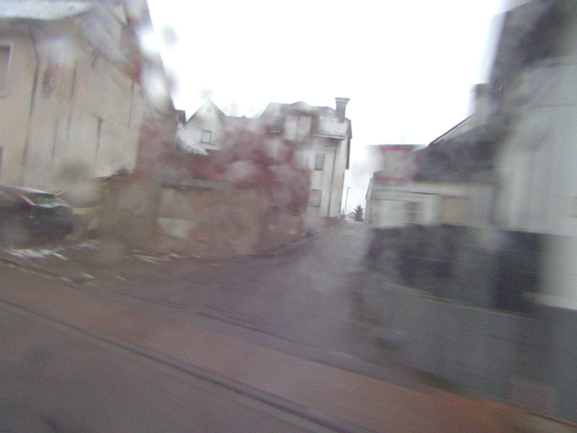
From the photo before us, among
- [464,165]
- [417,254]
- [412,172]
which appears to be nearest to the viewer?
[417,254]

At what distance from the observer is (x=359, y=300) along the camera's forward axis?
22.7 feet

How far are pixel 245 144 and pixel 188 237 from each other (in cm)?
327

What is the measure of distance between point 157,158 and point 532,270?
33.2 ft

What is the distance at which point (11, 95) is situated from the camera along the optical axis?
11950mm

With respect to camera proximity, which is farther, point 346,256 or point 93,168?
point 93,168

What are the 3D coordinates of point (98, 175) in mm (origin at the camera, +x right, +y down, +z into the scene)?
(-8099, -1674, 14895)

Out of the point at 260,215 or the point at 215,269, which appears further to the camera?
the point at 260,215

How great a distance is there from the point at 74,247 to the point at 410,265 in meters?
9.27

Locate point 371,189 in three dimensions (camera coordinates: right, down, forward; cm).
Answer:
(129, -41, 565)

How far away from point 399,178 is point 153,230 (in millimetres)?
8080

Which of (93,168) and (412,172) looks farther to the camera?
(93,168)

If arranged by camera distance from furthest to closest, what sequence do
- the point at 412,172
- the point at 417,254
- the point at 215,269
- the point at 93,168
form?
the point at 93,168 > the point at 215,269 > the point at 412,172 > the point at 417,254

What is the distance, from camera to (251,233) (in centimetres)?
1066

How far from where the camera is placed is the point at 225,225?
10697mm

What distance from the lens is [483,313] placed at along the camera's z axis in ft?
12.6

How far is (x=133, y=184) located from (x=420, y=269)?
9.28 m

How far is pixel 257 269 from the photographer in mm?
8838

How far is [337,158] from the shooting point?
28241mm

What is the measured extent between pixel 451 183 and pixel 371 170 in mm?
4811

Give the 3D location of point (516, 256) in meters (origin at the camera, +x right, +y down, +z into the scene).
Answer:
(2.41, 0.41, 3.86)

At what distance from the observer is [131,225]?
1108 cm

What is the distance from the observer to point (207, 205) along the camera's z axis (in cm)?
1082
